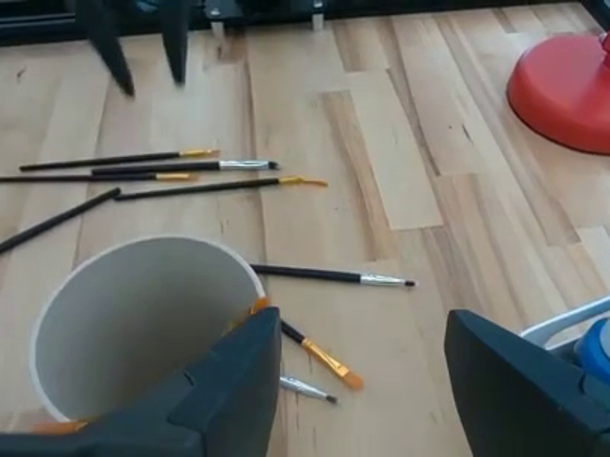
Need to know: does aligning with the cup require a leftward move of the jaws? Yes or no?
yes
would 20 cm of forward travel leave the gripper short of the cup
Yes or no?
no
